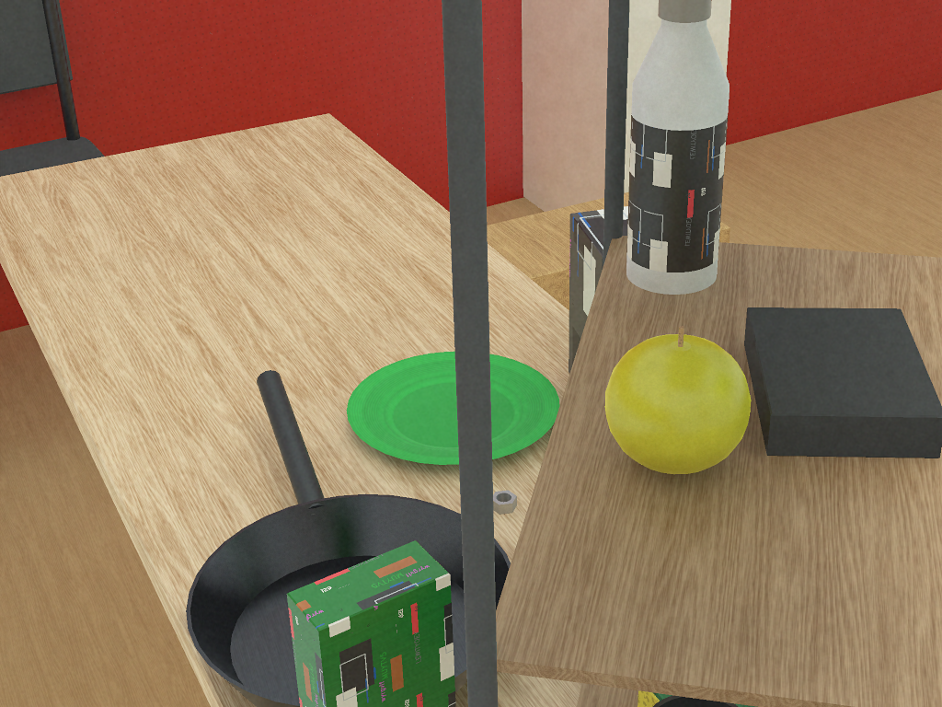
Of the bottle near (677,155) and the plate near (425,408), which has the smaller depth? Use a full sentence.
The bottle near (677,155) and the plate near (425,408) differ in depth, and the closer of them is the bottle.

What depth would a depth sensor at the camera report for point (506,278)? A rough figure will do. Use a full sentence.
Point (506,278) appears at a camera distance of 1.55 m.

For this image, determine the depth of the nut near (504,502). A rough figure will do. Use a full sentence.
The nut near (504,502) appears at a camera distance of 1.17 m.

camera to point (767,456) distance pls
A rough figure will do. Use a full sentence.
Along the camera's viewing axis, point (767,456) is 0.70 m out.

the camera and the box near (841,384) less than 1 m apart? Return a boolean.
True

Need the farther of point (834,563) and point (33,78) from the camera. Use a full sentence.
Measured from the camera, the farther of point (834,563) and point (33,78) is point (33,78).

